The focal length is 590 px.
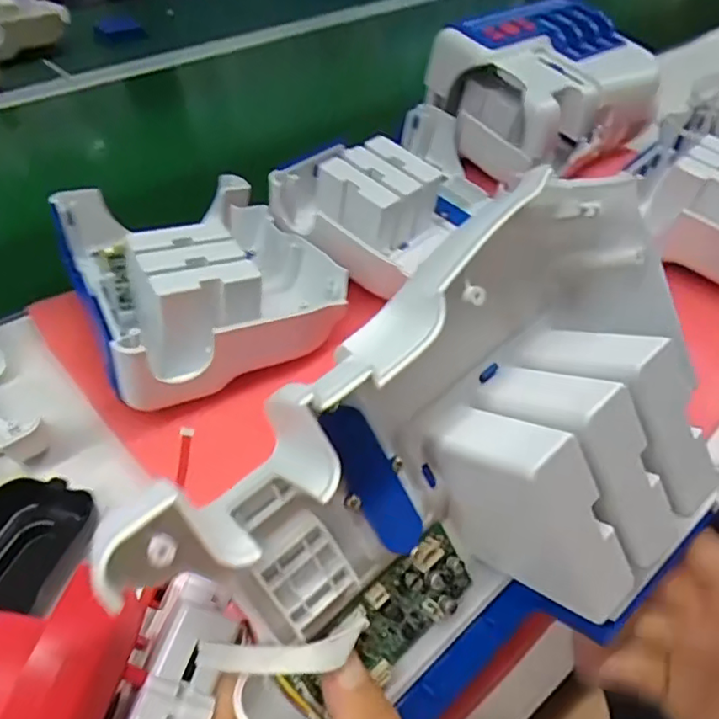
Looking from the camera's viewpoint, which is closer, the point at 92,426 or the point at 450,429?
the point at 450,429

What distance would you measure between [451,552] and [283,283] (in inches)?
9.49

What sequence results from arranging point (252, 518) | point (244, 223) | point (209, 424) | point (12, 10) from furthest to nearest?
point (12, 10), point (244, 223), point (209, 424), point (252, 518)

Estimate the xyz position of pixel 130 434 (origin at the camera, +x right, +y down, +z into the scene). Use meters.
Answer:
(-0.126, 0.041, 0.323)

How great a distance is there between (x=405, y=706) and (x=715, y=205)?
37.0 cm

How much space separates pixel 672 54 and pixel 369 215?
0.60m

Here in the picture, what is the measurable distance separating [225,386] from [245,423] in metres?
0.04

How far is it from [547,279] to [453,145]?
1.069ft

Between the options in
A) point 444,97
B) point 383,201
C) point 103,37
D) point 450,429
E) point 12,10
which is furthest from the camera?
point 103,37

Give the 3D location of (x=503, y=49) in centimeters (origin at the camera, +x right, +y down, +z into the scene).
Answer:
(11.7, -25.1, 47.6)

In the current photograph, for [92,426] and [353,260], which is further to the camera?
[353,260]

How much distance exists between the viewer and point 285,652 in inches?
6.67

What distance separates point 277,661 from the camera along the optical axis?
0.553 feet

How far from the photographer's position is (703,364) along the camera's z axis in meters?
0.36

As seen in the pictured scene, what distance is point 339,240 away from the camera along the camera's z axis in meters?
0.39

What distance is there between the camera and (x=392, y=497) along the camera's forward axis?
7.16 inches

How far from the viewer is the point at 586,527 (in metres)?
0.17

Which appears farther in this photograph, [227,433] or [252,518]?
[227,433]

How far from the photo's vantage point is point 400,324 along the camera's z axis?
6.13 inches

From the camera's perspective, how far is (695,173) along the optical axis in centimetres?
39.1

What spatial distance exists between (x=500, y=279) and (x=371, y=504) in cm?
10.0

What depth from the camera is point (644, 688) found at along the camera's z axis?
0.764ft

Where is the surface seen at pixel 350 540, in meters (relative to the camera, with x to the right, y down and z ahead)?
(-0.003, 0.057, 0.184)
